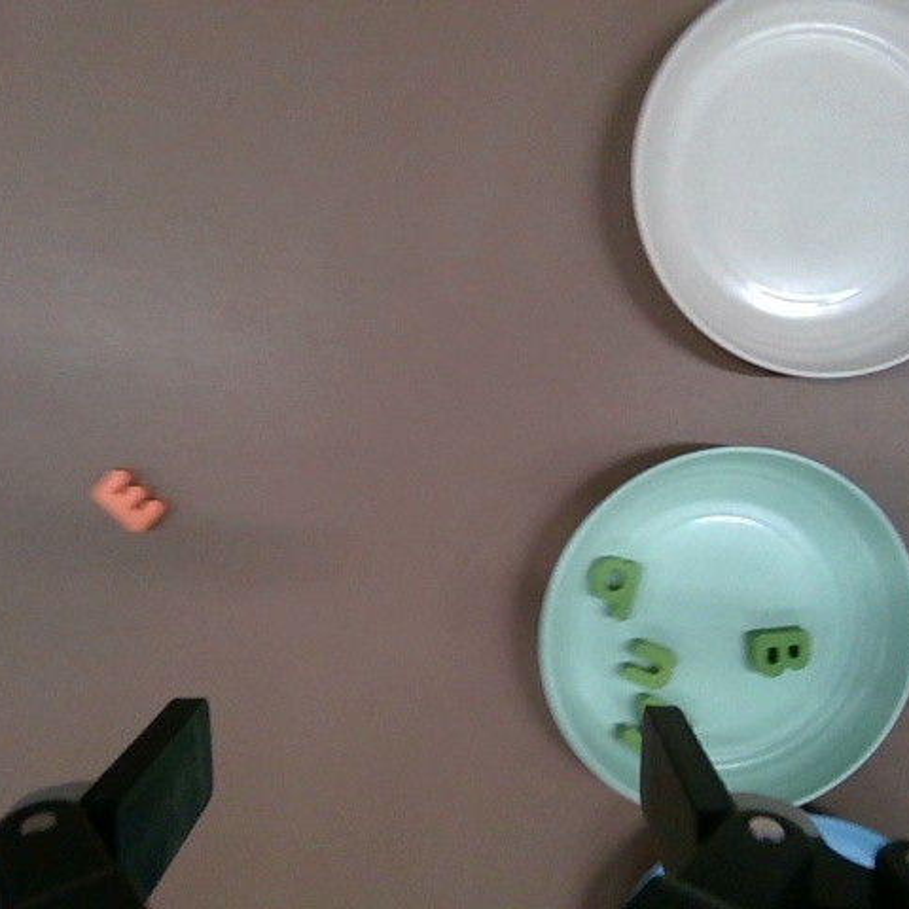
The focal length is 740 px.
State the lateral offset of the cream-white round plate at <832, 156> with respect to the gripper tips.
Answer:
It comes to 19.5 cm to the right.
